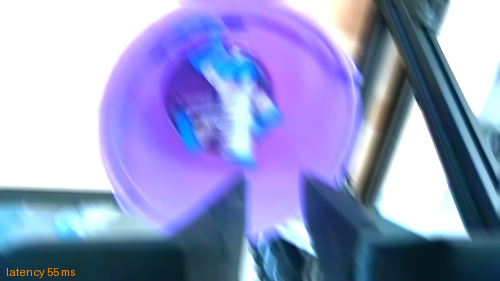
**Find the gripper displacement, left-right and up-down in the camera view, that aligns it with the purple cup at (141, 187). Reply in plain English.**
Relative to where the gripper currently aims, the purple cup at (141, 187) lies 80 millimetres left and 25 millimetres down.

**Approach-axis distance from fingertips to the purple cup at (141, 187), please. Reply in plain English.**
Along where the gripper points, the separation between its tips and the purple cup at (141, 187) is 38 millimetres.

